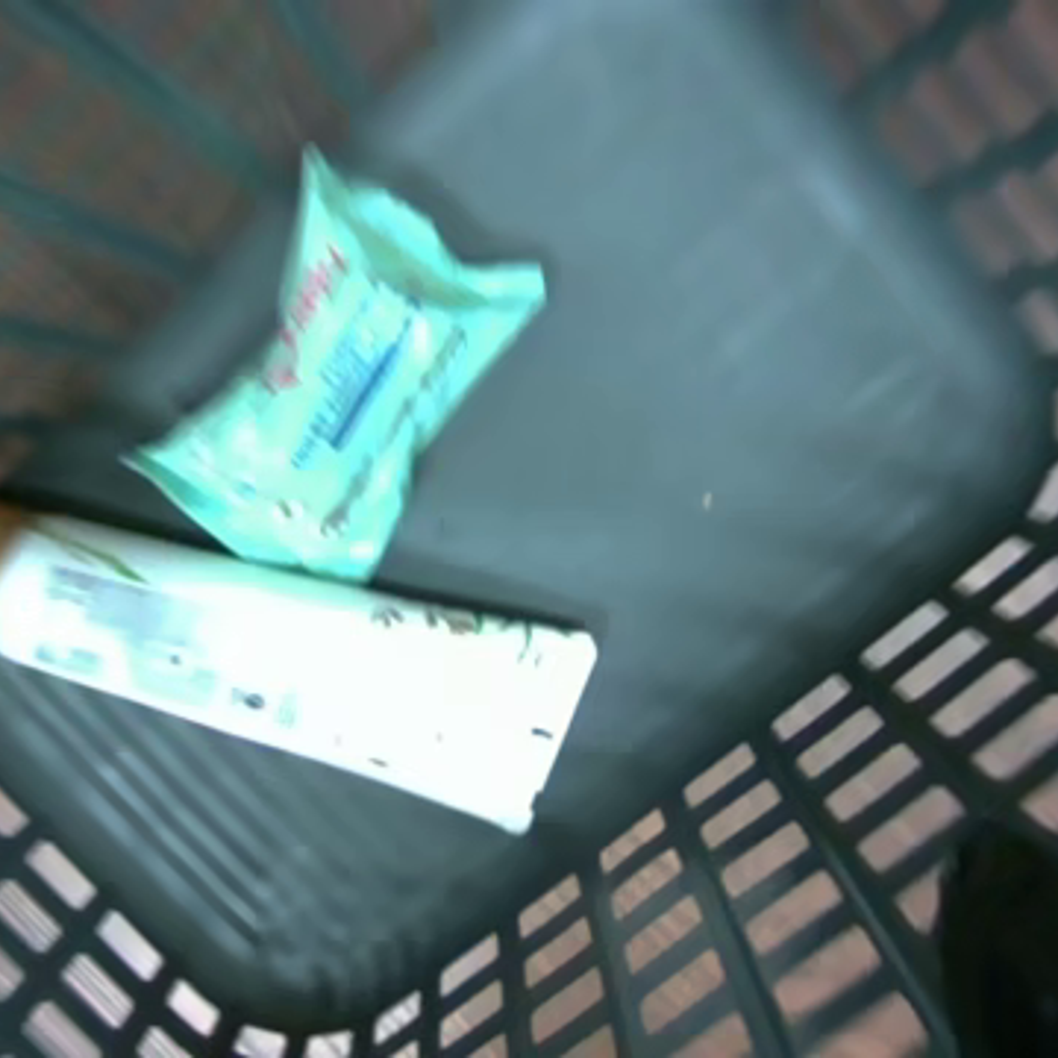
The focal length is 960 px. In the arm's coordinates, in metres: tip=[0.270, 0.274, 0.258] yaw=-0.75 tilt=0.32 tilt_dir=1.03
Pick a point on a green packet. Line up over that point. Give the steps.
Green packet: pixel (283, 465)
Spot straight below the gripper: (491, 531)
Gap right in the image ≈ -0.062 m
Gap up in the image ≈ 0.024 m
Image right, in the arm's axes = (cos(yaw), sin(yaw)) = (cos(-0.75), sin(-0.75)) = (0.732, -0.682)
Image up, in the arm's axes = (-sin(yaw), cos(yaw)) = (0.682, 0.732)
Move = gap right × image right + gap up × image up = -0.062 × (0.732, -0.682) + 0.024 × (0.682, 0.732) = (-0.029, 0.060) m
Target = tip + move = (0.270, 0.274) + (-0.029, 0.060) = (0.241, 0.334) m
Length of the move = √((-0.029)² + 0.060²) = 0.067 m
Lined up already (within 0.02 m)? 0.067 ≥ 0.02, so no
